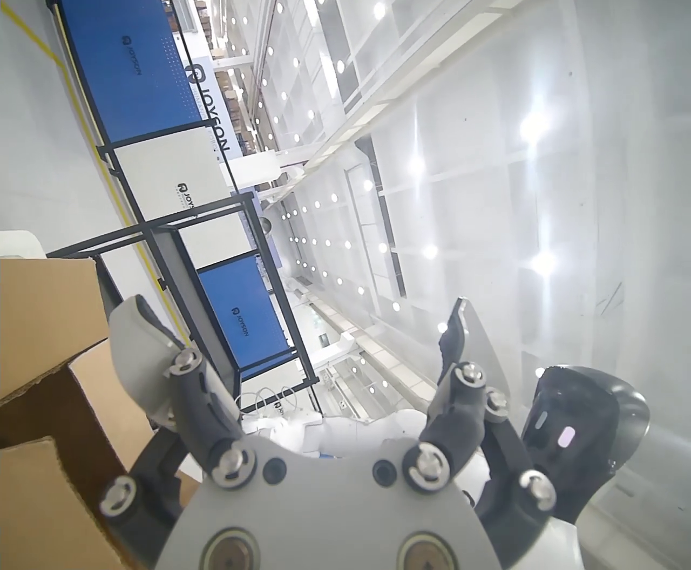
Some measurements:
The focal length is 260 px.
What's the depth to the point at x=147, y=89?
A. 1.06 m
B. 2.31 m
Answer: B
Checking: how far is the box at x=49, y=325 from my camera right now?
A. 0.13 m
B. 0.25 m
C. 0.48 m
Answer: B
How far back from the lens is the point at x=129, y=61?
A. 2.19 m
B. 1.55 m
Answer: A
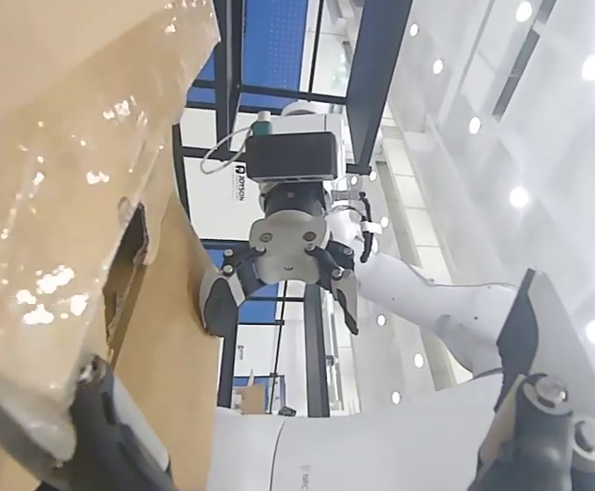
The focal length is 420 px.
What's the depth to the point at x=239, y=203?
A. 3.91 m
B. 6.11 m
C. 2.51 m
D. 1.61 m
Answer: A
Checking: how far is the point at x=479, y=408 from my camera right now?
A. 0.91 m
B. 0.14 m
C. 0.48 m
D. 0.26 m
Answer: C
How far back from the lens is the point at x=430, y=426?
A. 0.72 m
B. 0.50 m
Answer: B
